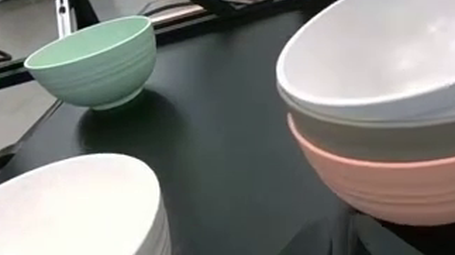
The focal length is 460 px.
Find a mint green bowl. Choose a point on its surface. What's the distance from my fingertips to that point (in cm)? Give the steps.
Where the fingertips would meet: at (336, 235), depth ~ 10.9 cm
Mint green bowl: at (92, 68), depth ~ 47.7 cm
Forward = object depth - fingertip depth = 47.7 - 10.9 = 36.8 cm
Right of the fingertips ~ -22.0 cm
Down from the fingertips ~ -11.1 cm
Total distance = sqrt(forward**2 + right**2 + down**2) = sqrt(36.8**2 + (-22.0)**2 + (-11.1)**2) = 44.3 cm
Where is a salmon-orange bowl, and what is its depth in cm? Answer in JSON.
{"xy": [440, 190], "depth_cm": 19.6}
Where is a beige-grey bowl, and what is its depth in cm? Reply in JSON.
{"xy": [390, 141], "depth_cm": 18.8}
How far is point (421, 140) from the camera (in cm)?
18.4
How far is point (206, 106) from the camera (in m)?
0.489
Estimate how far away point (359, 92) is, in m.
0.285
